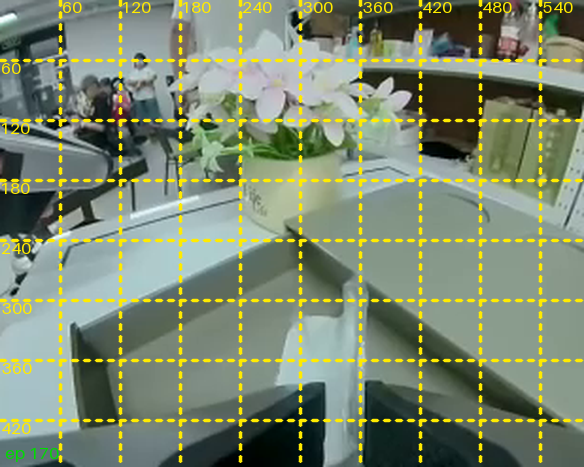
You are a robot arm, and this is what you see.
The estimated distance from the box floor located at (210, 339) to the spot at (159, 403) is 5.2 cm.
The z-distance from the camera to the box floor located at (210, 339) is 18.4 cm.
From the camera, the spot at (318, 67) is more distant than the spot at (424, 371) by 7.3 cm.
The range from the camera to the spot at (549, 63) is 58.4 cm.
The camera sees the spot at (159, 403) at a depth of 14.5 cm.
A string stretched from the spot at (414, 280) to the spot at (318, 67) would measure 18.2 cm.
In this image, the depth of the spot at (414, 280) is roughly 14.8 cm.
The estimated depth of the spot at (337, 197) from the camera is 30.4 cm.
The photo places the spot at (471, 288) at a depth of 13.7 cm.
